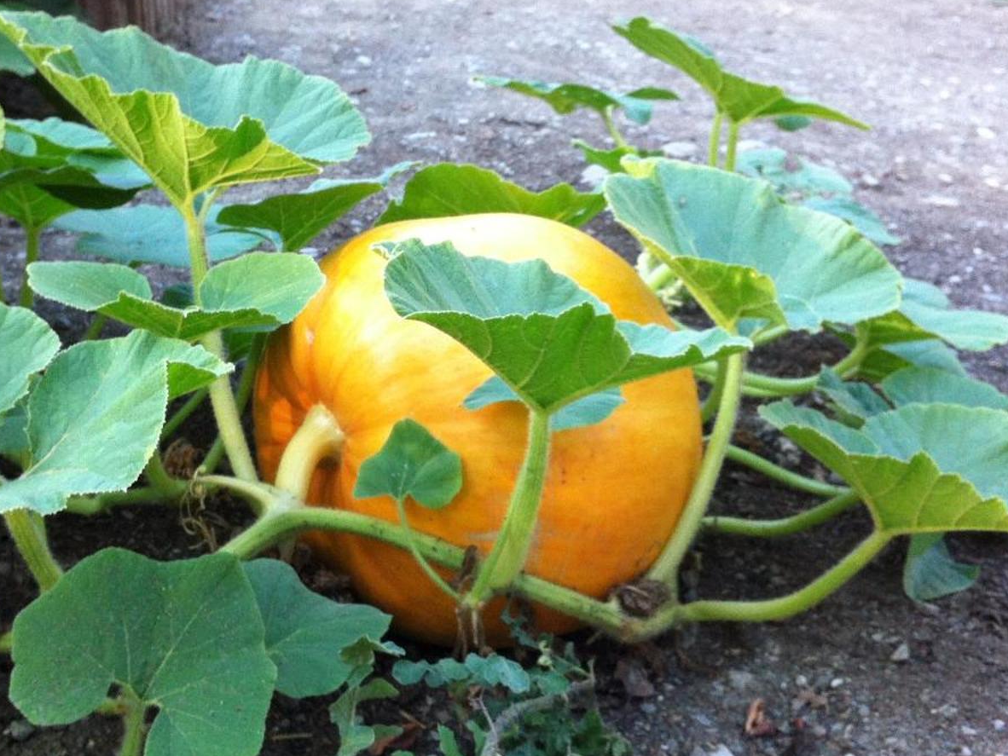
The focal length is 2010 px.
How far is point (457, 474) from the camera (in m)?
1.51
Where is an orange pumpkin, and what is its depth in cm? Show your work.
Pixel: (431, 387)
Edges: (274, 336), (676, 516)
Size in pixels = √((676 − 274)² + (516 − 336)²) = 440 px
Real size ≈ 35.0 cm
Distance = focal length × real size ÷ size in pixels = 2010 × 35.0 ÷ 440 = 159.9 cm
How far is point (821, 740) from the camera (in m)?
1.58
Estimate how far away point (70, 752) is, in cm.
148.9
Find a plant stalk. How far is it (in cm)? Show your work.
Pixel: (703, 477)
Edges: (666, 583), (744, 356)
Size in pixels = √((744 − 666)² + (583 − 356)²) = 240 px
Real size ≈ 19.4 cm
Distance = focal length × real size ÷ size in pixels = 2010 × 19.4 ÷ 240 = 162.5 cm
